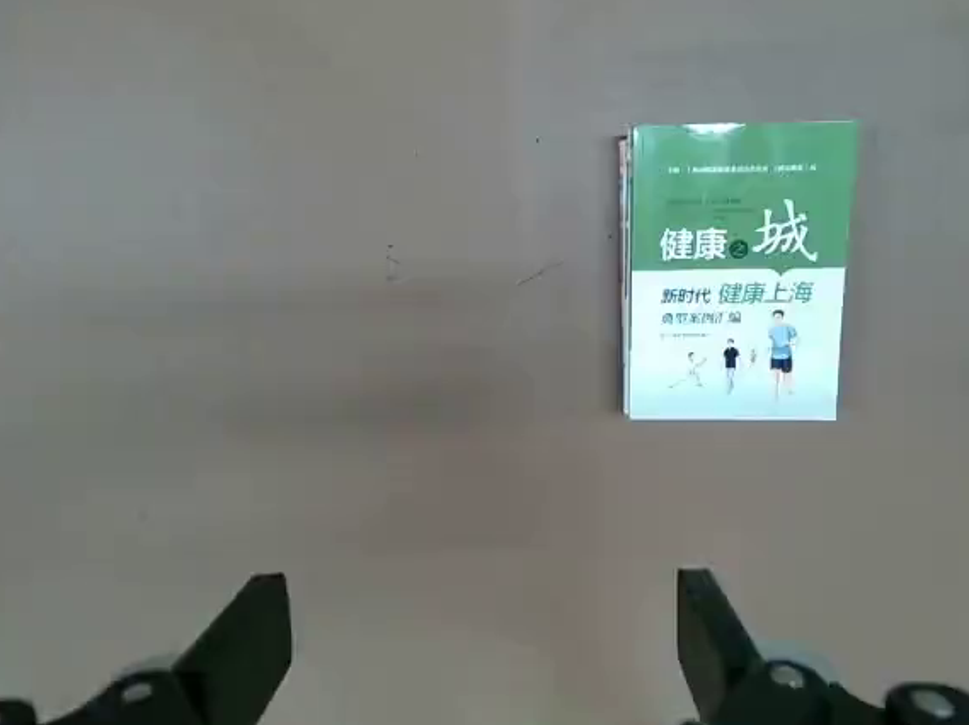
Q: how far are the fingertips from the book at (736, 208)?
Roughly 17 in
